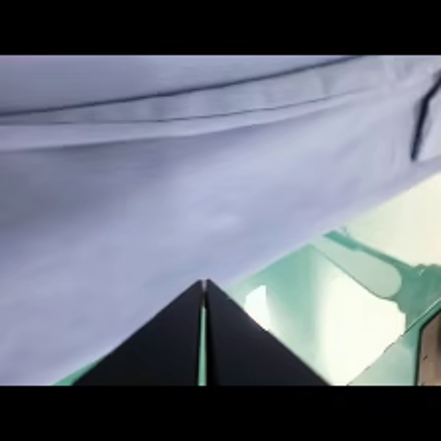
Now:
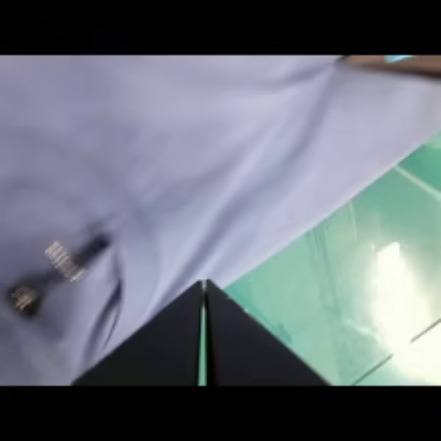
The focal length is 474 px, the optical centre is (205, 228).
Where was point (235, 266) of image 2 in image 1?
hidden
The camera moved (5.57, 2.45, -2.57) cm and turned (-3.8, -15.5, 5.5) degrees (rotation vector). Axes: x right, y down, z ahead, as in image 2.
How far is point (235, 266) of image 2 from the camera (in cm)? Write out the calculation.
In image 1: hidden, so can't triangulate
Depth ~ 34.4 cm
